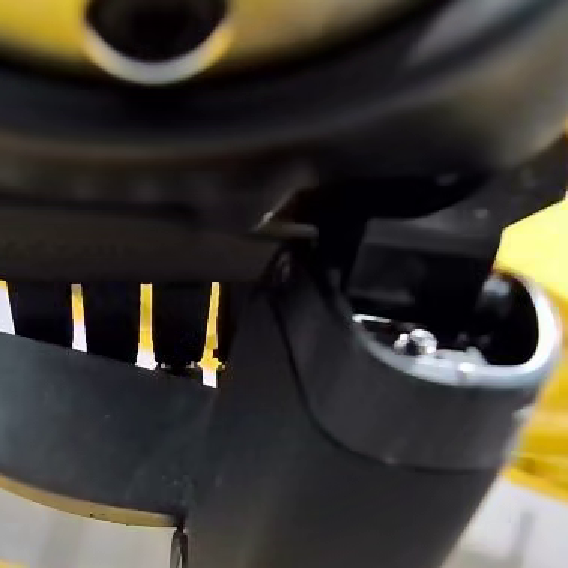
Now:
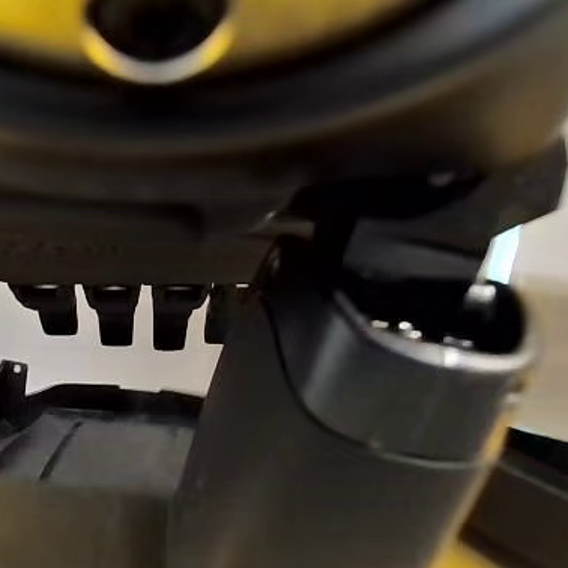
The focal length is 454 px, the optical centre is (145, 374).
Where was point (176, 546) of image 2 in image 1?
on the gripper
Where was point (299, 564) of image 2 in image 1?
on the gripper
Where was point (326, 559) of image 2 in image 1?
on the gripper
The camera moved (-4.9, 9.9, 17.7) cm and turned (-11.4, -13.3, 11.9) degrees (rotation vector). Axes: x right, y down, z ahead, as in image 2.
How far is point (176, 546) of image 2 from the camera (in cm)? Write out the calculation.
In image 1: it moves with the camera, so can't triangulate
Depth ≈ 8.1 cm
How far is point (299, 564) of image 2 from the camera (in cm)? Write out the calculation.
In image 1: it moves with the camera, so can't triangulate
Depth ≈ 6.4 cm
